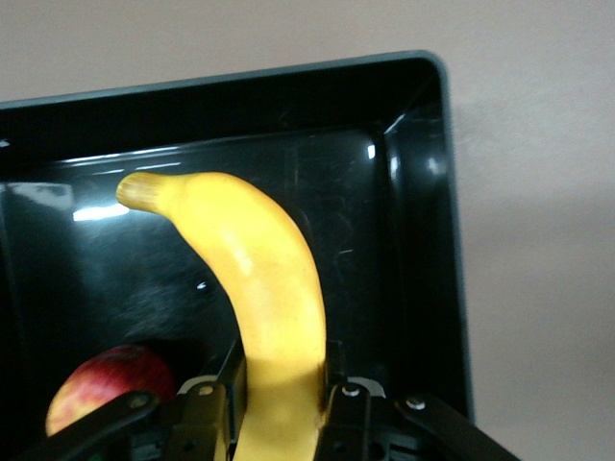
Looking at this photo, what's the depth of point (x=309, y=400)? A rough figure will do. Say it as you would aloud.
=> Fourteen centimetres
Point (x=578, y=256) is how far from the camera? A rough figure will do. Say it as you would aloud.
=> Twenty-eight centimetres
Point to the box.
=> (x=432, y=241)
